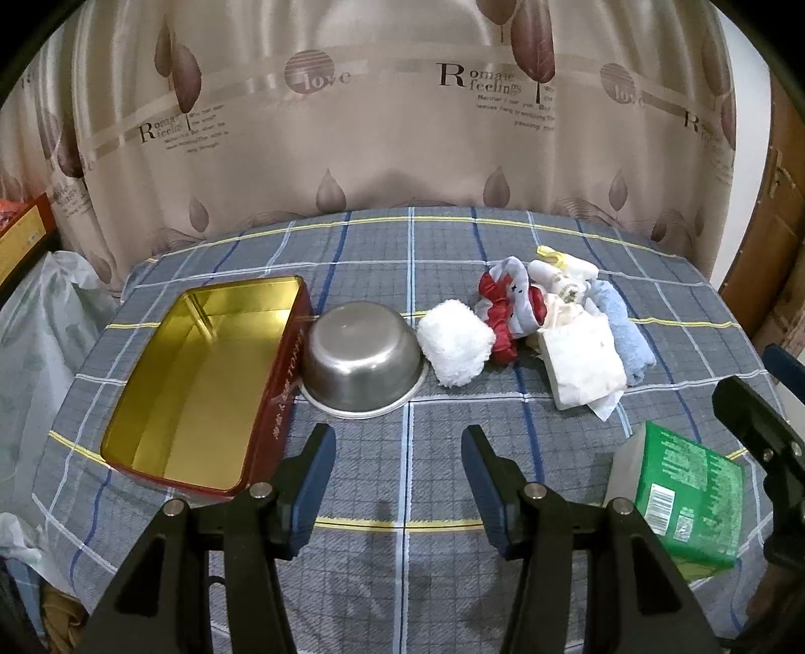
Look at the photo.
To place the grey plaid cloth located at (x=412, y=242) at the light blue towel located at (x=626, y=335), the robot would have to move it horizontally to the right in the image.
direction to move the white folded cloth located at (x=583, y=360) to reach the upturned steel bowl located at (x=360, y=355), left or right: left
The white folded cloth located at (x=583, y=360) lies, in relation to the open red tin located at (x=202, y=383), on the right side of it in the image.
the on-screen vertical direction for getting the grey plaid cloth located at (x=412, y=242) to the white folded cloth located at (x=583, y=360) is down
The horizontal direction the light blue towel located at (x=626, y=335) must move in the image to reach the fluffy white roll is left.
